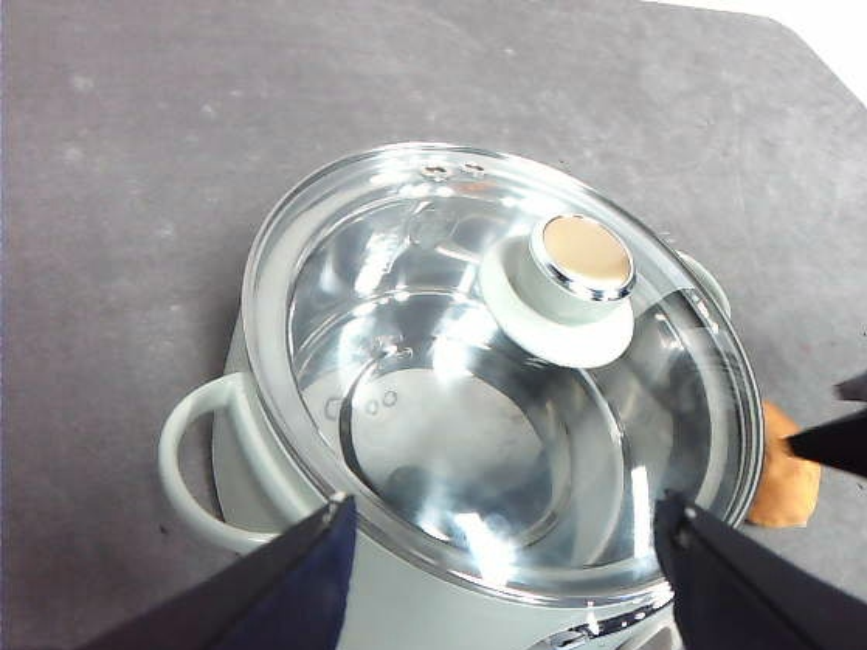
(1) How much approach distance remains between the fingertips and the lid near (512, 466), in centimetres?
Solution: about 25.9 cm
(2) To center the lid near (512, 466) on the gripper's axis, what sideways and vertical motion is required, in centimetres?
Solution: right 0.3 cm and down 12.7 cm
